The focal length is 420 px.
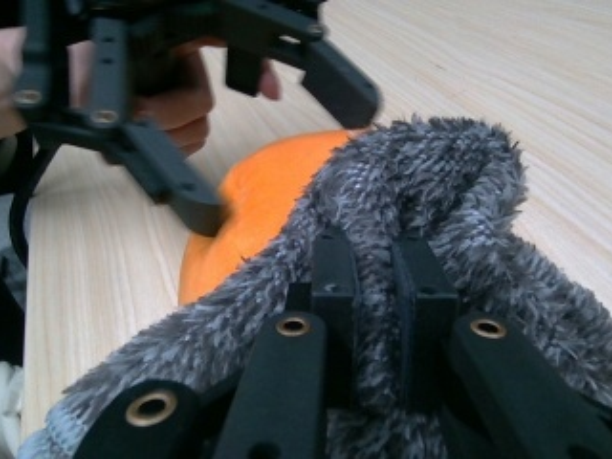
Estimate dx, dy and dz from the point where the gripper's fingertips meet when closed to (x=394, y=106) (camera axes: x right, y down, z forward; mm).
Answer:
(56, -103, 211)

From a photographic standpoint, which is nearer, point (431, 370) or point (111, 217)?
point (431, 370)

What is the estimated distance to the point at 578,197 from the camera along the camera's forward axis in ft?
0.742

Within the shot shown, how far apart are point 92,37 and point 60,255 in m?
0.168

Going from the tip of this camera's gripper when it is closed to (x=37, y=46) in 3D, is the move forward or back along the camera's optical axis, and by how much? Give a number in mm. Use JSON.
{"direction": "forward", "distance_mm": 35}

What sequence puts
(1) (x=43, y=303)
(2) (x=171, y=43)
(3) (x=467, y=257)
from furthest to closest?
(1) (x=43, y=303)
(2) (x=171, y=43)
(3) (x=467, y=257)

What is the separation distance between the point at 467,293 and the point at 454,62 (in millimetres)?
323

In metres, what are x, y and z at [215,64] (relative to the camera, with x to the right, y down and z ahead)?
(-0.094, -0.172, 0.436)

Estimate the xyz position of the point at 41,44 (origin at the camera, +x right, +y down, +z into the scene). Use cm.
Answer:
(-9.1, -6.4, 14.7)

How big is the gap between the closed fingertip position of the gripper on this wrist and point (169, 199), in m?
0.066

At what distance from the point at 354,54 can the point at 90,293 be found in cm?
30.7

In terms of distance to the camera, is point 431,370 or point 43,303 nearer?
point 431,370

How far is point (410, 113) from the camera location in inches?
12.29

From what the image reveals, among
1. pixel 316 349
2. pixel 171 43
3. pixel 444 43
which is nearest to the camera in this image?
pixel 316 349

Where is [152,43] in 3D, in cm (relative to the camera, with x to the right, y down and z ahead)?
(-6.3, -7.7, 17.3)

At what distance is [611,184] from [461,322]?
22.2cm

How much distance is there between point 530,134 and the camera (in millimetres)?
270

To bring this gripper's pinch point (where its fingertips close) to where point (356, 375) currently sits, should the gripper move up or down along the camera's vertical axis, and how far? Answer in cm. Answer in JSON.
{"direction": "down", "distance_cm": 2.2}

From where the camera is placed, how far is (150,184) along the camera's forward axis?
13.7 centimetres

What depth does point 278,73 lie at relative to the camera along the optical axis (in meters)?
0.397

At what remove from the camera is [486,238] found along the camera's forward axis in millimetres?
86

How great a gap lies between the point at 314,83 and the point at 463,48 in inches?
9.81

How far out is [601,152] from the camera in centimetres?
24.7

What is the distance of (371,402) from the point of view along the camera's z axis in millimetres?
78

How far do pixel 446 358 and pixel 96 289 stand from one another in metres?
0.234

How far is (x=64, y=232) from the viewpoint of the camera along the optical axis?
0.962 ft

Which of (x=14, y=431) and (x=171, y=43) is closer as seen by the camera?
(x=171, y=43)
